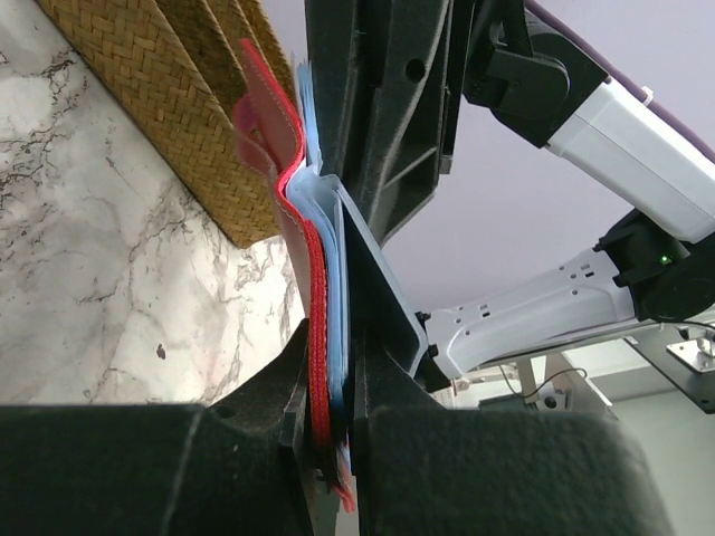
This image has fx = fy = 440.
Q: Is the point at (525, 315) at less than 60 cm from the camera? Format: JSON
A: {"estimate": true}
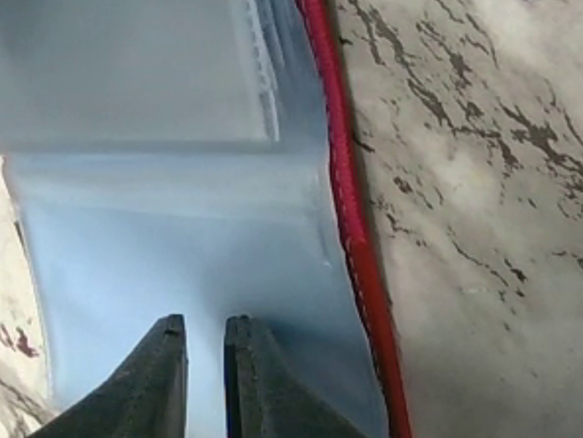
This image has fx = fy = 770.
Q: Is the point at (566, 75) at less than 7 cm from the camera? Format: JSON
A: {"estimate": false}
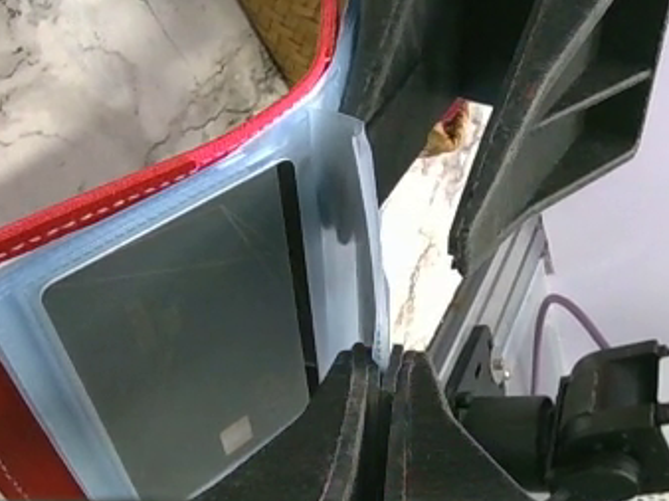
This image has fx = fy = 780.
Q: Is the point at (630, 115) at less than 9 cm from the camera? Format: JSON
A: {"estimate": false}
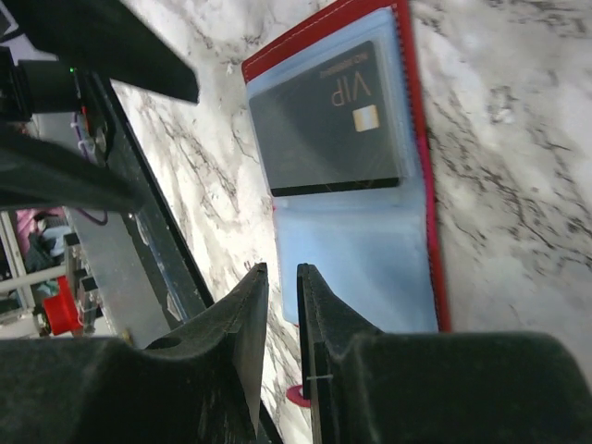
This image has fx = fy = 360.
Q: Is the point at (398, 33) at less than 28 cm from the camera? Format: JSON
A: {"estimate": true}
